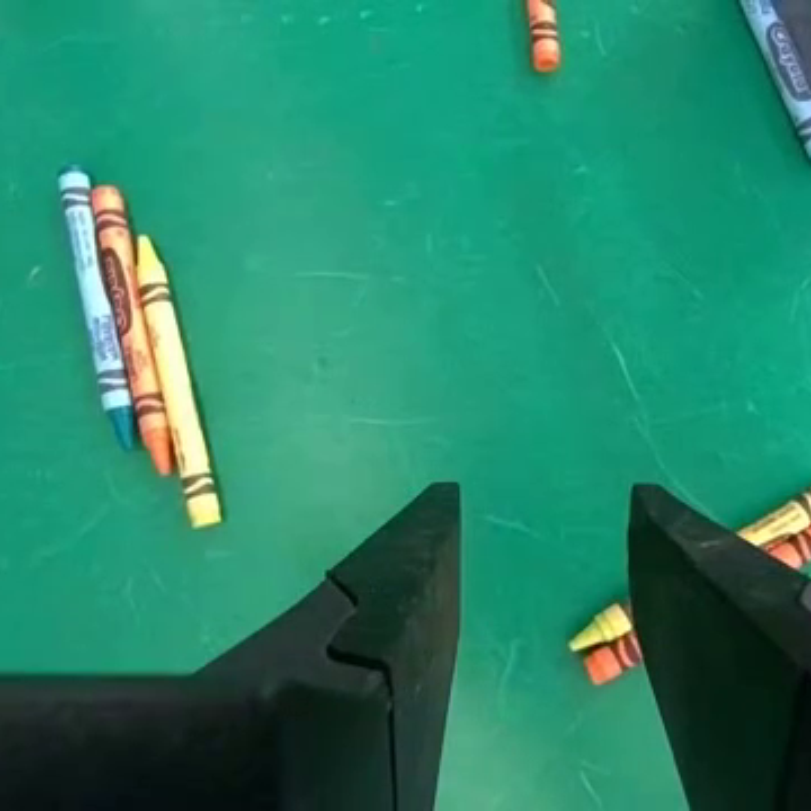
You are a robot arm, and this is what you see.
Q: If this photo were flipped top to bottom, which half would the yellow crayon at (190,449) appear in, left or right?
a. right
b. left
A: b
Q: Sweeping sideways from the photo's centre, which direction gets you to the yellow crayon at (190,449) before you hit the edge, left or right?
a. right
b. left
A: b
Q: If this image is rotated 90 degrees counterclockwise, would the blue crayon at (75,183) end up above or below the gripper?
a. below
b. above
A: a
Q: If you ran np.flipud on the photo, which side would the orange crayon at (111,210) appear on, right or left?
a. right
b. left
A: b
